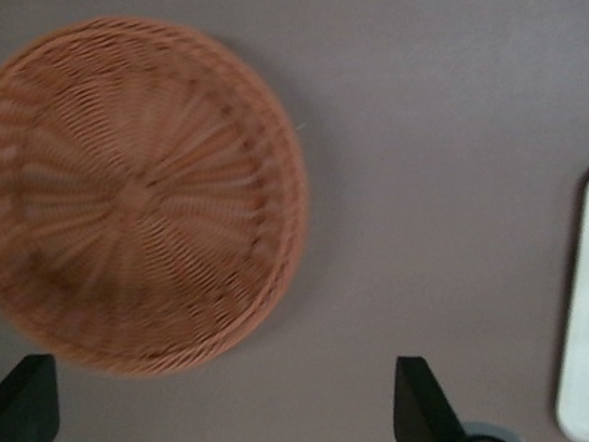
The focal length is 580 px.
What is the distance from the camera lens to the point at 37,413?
0.138m

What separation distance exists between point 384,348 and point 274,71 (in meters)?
0.271

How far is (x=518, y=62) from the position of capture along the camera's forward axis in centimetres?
49.0

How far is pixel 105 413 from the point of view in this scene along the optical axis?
55.8 centimetres

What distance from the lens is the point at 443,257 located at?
52.6 cm

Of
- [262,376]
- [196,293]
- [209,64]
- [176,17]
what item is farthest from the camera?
[262,376]

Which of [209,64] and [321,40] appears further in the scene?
[321,40]

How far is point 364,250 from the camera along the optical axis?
1.718 feet

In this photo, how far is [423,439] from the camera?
122mm

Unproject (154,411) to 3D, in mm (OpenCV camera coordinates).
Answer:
(-134, 182, 557)

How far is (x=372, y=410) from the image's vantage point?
0.556 m

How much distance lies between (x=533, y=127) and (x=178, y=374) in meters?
0.393

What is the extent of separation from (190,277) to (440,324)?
9.14 inches

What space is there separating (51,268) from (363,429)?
0.327m

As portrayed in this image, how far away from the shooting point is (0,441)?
118 mm

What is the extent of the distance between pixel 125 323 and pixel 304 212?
0.641ft

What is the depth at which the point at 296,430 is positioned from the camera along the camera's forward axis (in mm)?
561

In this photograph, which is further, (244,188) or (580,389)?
(580,389)

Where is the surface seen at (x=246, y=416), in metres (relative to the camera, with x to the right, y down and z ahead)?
(-0.046, 0.185, 0.558)

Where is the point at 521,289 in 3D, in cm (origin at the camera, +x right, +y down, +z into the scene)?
(20.5, 6.1, 53.1)

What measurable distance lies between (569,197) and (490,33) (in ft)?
0.527

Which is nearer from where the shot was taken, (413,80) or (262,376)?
(413,80)

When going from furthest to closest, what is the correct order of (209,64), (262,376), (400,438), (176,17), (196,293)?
(262,376) → (196,293) → (176,17) → (209,64) → (400,438)
